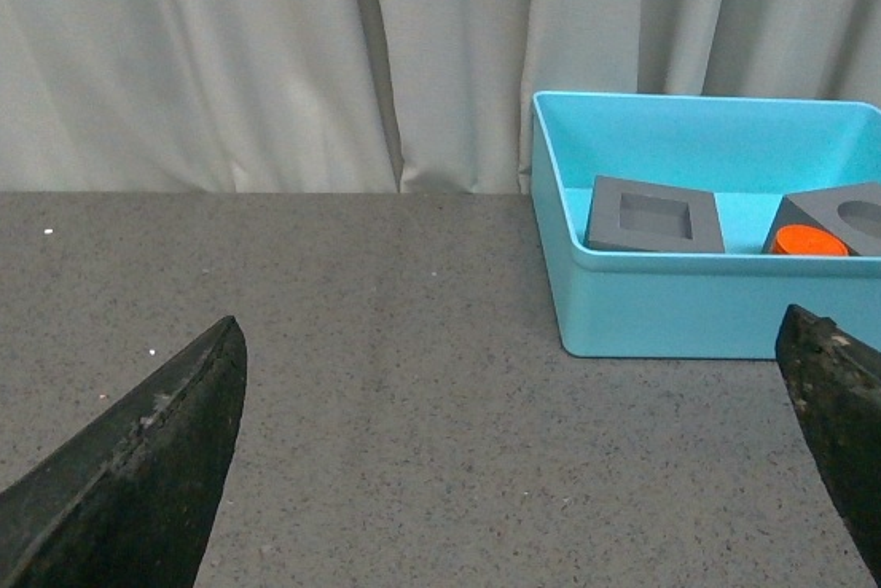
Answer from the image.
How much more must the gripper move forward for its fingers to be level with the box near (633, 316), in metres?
0.252

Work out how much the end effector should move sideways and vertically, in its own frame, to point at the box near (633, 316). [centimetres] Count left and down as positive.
(-11.6, 20.1)

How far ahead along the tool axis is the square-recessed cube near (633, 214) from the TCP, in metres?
0.331

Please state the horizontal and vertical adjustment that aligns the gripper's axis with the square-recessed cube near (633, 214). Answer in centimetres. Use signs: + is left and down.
(-13.1, 16.8)

